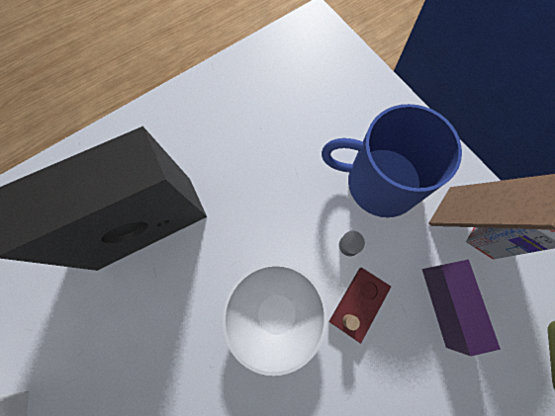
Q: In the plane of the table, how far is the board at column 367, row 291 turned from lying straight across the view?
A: Approximately 56°.
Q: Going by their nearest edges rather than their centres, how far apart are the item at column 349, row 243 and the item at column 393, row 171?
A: Approximately 0.032 m.
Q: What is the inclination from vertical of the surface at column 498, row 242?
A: Approximately 0°.
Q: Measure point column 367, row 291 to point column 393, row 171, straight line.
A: Approximately 0.142 m.
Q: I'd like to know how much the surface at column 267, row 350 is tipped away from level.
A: Approximately 47°.
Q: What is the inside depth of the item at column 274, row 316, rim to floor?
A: Approximately 0.035 m.
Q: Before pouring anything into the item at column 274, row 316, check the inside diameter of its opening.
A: Approximately 0.091 m.
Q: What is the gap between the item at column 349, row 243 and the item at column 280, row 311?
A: Approximately 0.048 m.
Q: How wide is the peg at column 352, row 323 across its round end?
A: Approximately 0.012 m.
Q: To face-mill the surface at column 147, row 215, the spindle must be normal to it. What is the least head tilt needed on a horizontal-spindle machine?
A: Approximately 0°.
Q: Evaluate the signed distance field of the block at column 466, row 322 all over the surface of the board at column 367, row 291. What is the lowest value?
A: Approximately 0.041 m.
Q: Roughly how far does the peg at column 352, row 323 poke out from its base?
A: Approximately 0.023 m.
